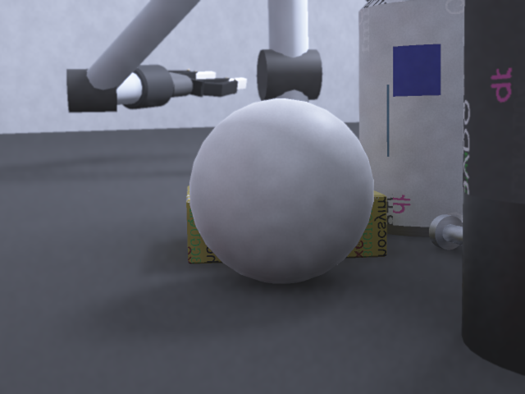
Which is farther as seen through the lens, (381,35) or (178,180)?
(178,180)

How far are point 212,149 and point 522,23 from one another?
11.7 cm

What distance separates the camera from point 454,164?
354mm

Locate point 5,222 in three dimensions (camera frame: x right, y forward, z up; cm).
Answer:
(-15.6, 44.9, -1.5)

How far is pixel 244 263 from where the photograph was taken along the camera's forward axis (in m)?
0.252

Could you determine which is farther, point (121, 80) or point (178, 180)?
point (121, 80)

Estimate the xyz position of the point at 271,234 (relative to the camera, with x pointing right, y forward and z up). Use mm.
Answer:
(3, 241, -12)

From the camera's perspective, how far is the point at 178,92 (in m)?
1.044

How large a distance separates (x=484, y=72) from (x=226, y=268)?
0.151 metres

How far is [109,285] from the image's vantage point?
27.4 centimetres

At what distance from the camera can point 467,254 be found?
192 mm

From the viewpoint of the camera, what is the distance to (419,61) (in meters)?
0.351

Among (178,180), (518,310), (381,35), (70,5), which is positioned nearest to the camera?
(518,310)

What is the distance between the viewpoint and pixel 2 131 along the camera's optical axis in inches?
136.38

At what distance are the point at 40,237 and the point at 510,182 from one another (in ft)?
0.912

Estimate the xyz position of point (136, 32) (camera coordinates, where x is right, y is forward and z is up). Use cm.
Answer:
(-14.8, 87.4, 19.4)

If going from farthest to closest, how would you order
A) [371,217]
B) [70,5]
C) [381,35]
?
[70,5], [381,35], [371,217]

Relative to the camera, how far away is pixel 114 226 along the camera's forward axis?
16.54 inches

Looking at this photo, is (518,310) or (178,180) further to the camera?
(178,180)

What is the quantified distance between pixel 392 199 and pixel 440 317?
148 mm

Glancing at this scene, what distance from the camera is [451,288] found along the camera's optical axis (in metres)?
0.258

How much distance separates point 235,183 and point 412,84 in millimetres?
147

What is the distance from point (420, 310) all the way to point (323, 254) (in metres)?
0.038
